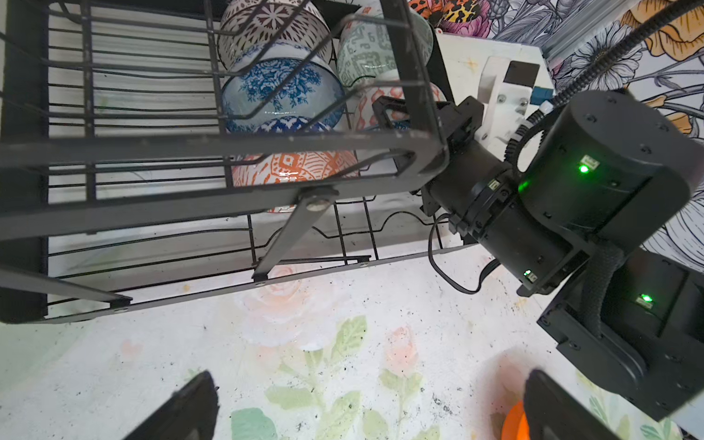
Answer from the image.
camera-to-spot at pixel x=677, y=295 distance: 17 cm
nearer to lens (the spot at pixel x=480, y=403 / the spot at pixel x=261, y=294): The spot at pixel x=261, y=294
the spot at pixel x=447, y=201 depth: 25 cm
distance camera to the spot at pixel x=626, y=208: 15 cm
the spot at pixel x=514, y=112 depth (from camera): 27 cm
